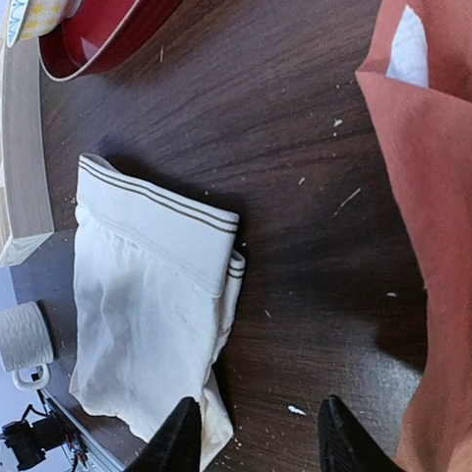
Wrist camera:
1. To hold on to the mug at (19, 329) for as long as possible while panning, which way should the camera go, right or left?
left
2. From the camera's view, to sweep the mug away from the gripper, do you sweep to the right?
no
